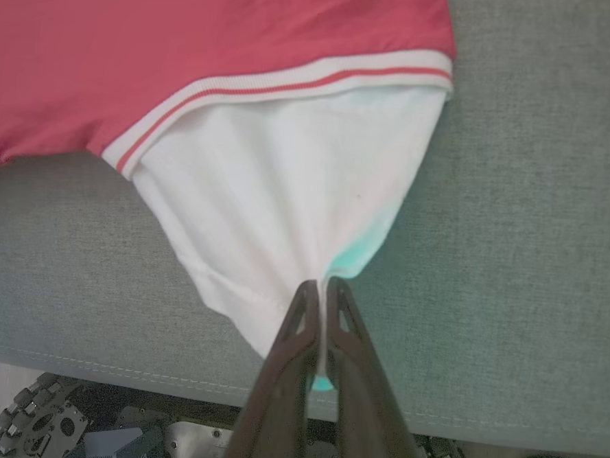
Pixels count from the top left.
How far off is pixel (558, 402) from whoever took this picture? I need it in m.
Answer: 0.137 m
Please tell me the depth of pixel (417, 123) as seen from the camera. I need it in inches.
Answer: 5.5 in
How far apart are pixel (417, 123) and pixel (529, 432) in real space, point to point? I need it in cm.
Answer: 14.7 cm
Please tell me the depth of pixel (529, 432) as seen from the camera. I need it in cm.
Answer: 14.1 cm
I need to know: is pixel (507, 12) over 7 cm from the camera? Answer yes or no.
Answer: yes
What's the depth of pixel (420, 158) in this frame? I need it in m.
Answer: 0.135 m
